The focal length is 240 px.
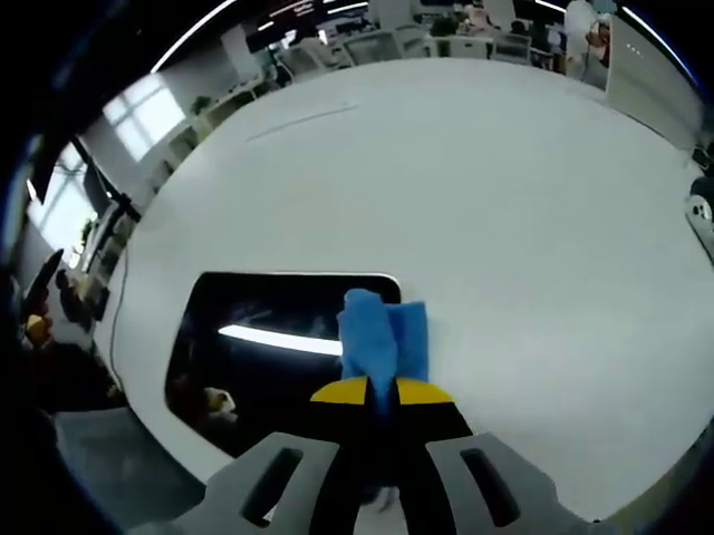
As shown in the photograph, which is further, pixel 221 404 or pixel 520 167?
pixel 520 167

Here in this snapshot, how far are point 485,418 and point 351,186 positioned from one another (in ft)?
0.756

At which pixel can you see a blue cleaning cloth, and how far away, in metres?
[384,338], 0.109 metres

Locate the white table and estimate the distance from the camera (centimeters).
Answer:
[468,190], 19.5 centimeters

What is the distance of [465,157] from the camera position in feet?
0.724

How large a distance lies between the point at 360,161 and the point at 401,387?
24.3 cm

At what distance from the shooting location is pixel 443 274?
0.520 feet

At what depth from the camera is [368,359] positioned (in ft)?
0.341

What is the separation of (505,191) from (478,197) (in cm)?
3.3

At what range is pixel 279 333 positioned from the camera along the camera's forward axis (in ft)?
0.520

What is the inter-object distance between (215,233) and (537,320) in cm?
34.9

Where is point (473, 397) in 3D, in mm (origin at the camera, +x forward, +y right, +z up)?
(114, 60, -72)

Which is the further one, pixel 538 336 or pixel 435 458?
pixel 538 336

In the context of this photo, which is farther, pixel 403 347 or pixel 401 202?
pixel 401 202

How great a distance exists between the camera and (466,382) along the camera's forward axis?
119 mm

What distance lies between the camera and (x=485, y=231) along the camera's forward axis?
0.553ft

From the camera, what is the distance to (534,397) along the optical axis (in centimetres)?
10.2

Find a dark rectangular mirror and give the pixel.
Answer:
(262, 350)

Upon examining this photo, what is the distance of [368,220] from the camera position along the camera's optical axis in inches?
7.89

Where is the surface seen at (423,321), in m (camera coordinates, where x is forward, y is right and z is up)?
(0.119, 0.028, -0.025)
